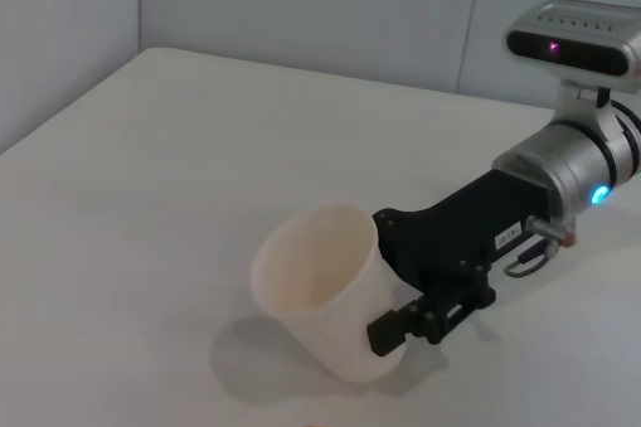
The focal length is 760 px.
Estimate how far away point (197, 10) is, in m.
0.938
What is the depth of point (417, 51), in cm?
89.5
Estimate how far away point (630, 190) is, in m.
0.705
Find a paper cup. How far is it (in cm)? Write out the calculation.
Location: (320, 284)
Edges: (297, 340), (378, 250)
Span in the image = √((378 − 297)² + (340 − 250)²) = 121 px
True span ≈ 6.7 cm
Distance = focal length × true span ÷ span in the image = 760 × 6.7 ÷ 121 = 42.1 cm
